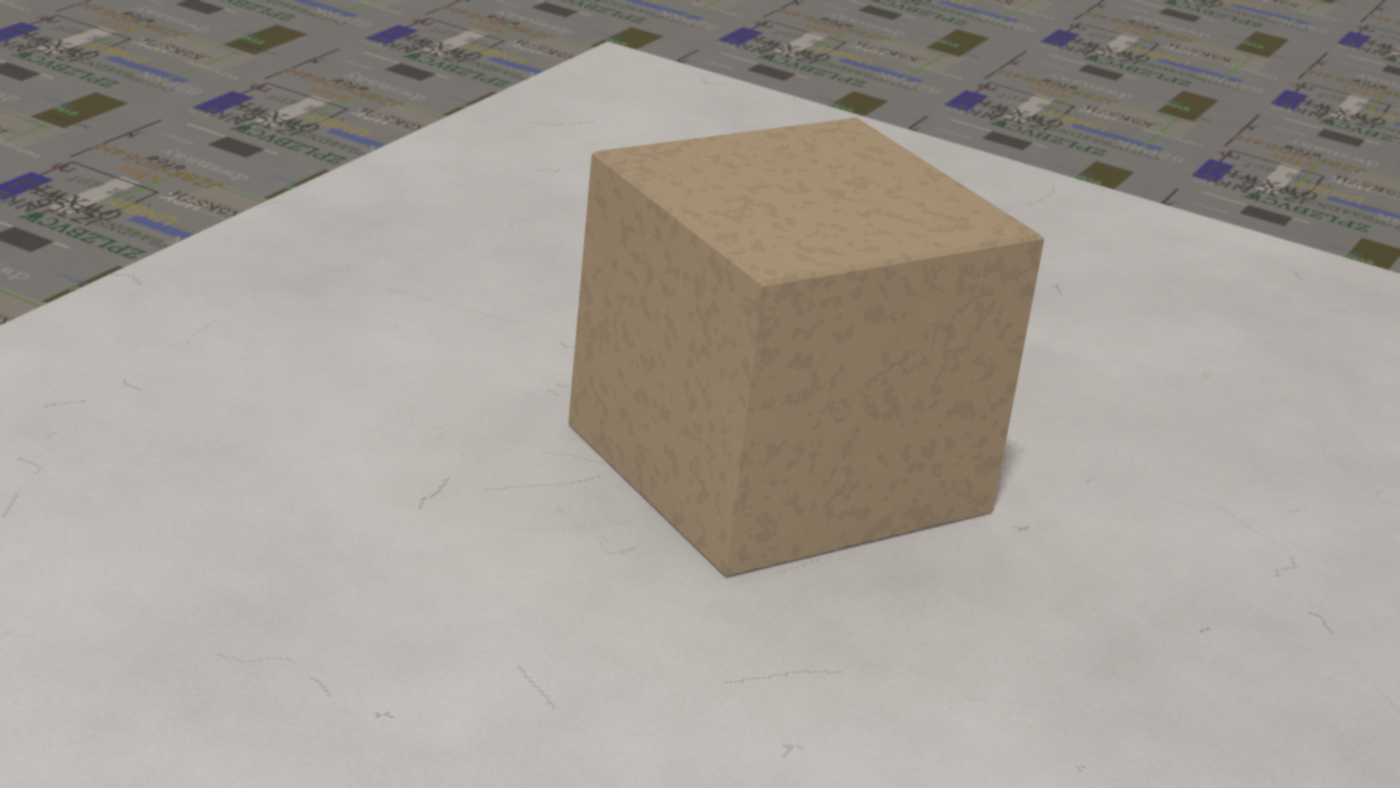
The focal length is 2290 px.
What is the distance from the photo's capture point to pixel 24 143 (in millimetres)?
2530

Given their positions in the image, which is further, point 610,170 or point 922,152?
point 922,152

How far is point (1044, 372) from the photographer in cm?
53.0

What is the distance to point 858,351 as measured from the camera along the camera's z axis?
16.87 inches

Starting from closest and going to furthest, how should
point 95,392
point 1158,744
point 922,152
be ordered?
point 1158,744 → point 95,392 → point 922,152

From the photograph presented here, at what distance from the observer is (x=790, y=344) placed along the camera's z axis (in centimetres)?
41.9

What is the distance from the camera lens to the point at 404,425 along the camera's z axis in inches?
18.79

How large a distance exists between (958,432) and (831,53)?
266.2 cm

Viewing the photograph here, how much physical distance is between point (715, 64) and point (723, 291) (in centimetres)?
259.9

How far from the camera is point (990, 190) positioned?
62.5 centimetres

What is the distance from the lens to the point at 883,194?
450 mm

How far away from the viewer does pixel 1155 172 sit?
9.214 ft

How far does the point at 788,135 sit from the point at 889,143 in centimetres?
2.1

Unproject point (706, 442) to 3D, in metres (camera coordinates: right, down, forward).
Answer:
(0.001, 0.009, 0.435)

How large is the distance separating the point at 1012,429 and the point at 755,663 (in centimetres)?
11.5

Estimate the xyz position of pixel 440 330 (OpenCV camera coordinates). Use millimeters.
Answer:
(-59, -14, 517)

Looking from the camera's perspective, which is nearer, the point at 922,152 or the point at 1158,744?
the point at 1158,744
